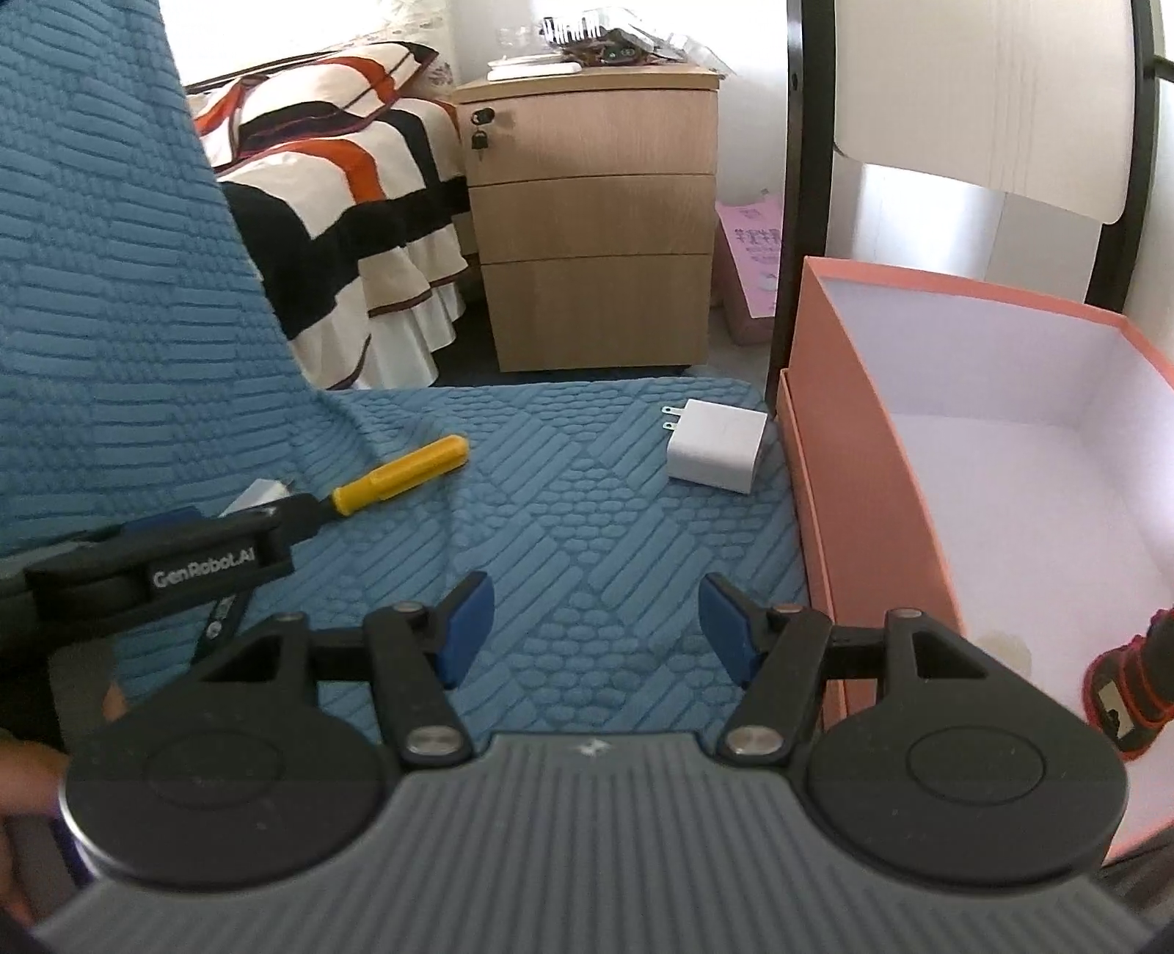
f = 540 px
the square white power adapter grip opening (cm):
5.5
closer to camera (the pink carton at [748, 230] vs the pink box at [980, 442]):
pink box
